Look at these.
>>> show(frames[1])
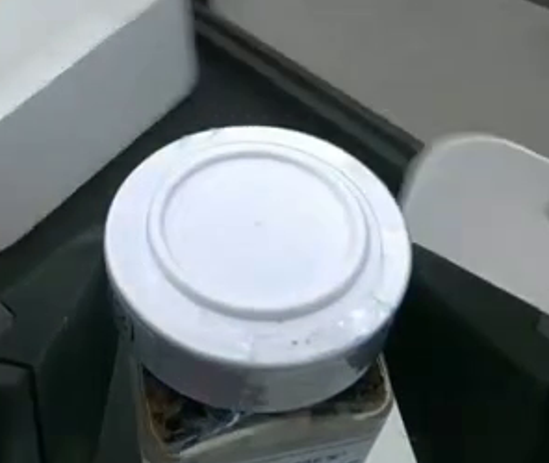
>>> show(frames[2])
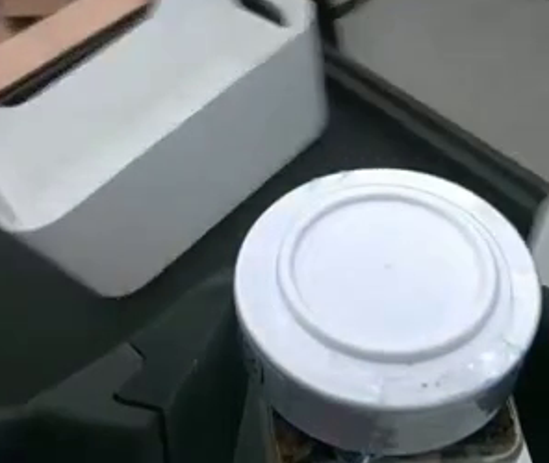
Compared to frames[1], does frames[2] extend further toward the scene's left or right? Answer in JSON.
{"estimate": "left"}

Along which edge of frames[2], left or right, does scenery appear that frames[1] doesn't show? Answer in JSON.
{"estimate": "left"}

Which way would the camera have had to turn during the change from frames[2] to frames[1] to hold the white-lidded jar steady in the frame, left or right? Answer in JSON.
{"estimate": "left"}

